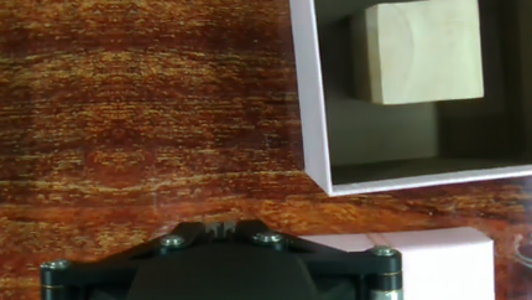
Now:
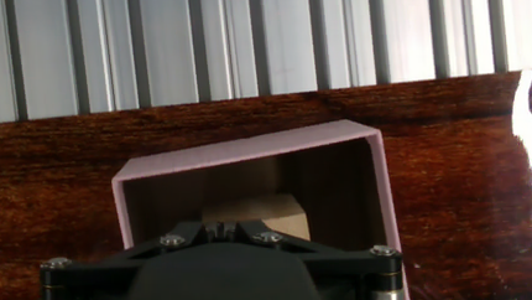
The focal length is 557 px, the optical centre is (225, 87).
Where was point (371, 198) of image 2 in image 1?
[526, 2]
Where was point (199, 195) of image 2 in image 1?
[348, 3]
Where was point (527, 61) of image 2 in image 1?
out of view
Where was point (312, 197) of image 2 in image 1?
hidden
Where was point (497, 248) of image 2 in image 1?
out of view
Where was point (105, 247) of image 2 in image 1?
[254, 46]
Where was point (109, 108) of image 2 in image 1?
out of view
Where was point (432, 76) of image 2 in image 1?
out of view
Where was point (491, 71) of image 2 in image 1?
out of view
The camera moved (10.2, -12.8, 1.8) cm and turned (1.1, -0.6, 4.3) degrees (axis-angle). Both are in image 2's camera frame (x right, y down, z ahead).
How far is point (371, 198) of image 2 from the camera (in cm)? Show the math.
Match in image 1: (526, 2)
Lens distortion: small
Without the rotation = (526, 2) rotated by (-1.1, 0.6, -4.3) degrees = (526, -10)
Shift in y = -10 - 198 = -208 px
Pixels from centre = -10 - 87 = -97 px
Depth = (focal length * move down - pixels from centre * move ahead) / shift = (557 * (-12.8) - (-97) * 1.8) / (-208) = (-7129.6 - (-174.6)) / (-208) = -6955 / (-208) = 33.4 cm
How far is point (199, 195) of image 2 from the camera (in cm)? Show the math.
Match in image 1: (348, 3)
Lens distortion: small
Without the rotation = (348, 3) rotated by (-1.1, 0.6, -4.3) degrees = (348, 5)
Shift in y = 5 - 195 = -190 px
Pixels from centre = 5 - 87 = -82 px
Depth = (focal length * move down - pixels from centre * move ahead) / shift = (557 * (-12.8) - (-82) * 1.8) / (-190) = (-7129.6 - (-147.6)) / (-190) = -6982 / (-190) = 36.7 cm
